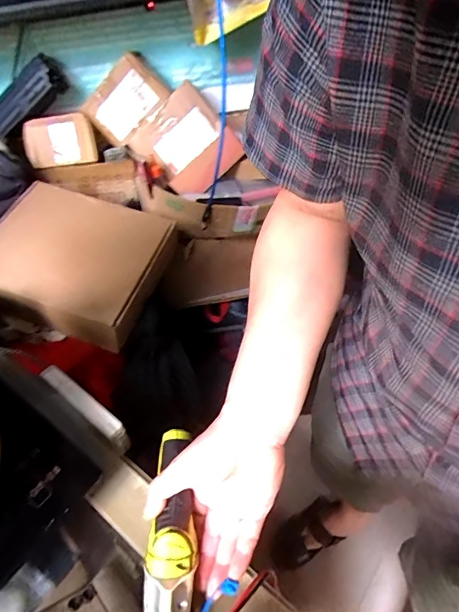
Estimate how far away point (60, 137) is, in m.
0.848
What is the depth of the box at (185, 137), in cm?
86.9
